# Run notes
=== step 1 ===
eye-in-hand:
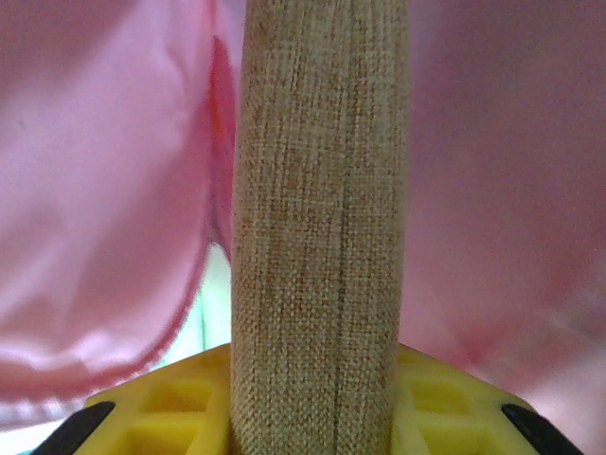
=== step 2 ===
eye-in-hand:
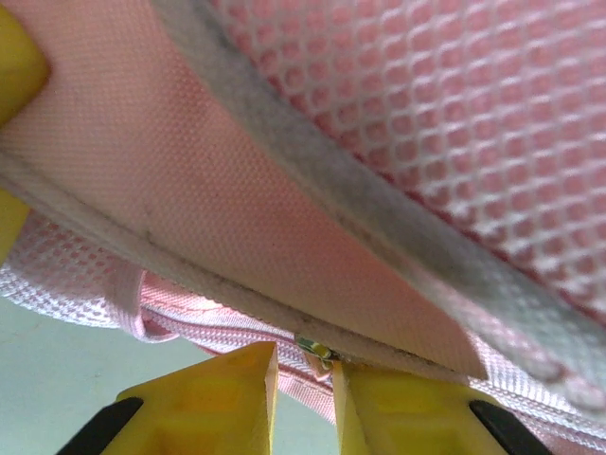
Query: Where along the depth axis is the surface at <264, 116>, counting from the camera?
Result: 5.6 centimetres
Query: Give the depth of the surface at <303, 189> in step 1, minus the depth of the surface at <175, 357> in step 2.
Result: -10.4 centimetres
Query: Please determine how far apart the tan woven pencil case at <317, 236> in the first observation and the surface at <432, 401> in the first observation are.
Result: 4.1 centimetres
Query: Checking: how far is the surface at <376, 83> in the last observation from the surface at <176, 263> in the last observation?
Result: 4.5 centimetres
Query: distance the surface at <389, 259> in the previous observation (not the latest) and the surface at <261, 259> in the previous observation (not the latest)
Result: 2.2 centimetres
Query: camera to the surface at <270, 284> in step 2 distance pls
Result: 6.7 centimetres
